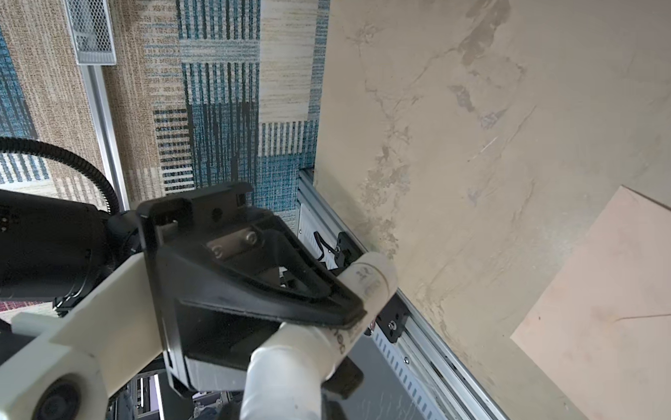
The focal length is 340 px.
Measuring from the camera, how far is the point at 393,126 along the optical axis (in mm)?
478

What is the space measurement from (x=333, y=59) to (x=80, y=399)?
1.915 ft

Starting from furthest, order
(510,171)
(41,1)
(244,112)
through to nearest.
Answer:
(244,112), (41,1), (510,171)

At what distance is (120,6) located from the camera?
0.497 metres

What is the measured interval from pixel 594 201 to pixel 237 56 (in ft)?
1.830

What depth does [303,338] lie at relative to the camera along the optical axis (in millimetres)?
117

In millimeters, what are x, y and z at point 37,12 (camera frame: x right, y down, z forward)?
(-438, -273, 450)

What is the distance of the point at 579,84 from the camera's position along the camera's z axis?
287mm

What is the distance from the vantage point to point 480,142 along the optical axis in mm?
365

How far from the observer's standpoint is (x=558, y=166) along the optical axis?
306mm

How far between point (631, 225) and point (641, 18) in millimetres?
124

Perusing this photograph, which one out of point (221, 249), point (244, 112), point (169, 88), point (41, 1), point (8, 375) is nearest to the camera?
point (8, 375)

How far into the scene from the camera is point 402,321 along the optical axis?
1.637 feet

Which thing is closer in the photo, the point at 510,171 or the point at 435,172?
the point at 510,171

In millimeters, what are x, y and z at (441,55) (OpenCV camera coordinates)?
(108, -153, 396)

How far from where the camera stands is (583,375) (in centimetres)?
30.4

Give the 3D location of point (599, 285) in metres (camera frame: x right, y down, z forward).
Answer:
(0.194, 0.054, 0.287)

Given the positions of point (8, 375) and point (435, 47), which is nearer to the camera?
point (8, 375)

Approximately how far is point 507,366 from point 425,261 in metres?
0.136

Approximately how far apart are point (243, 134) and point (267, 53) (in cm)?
14.9

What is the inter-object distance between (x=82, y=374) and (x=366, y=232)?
0.487 meters

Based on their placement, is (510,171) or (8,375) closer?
(8,375)

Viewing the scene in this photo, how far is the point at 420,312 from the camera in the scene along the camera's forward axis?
479 millimetres
